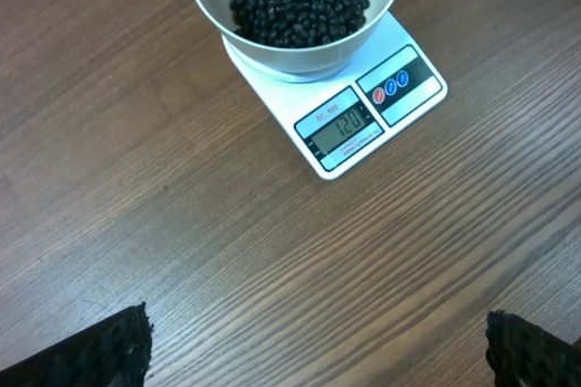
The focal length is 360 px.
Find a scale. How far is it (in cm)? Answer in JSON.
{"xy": [342, 110], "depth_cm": 33.5}
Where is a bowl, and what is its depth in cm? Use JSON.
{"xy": [295, 60], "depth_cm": 27.3}
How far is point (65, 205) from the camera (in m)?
0.340
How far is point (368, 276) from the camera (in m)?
0.331
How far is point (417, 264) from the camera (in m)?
0.333
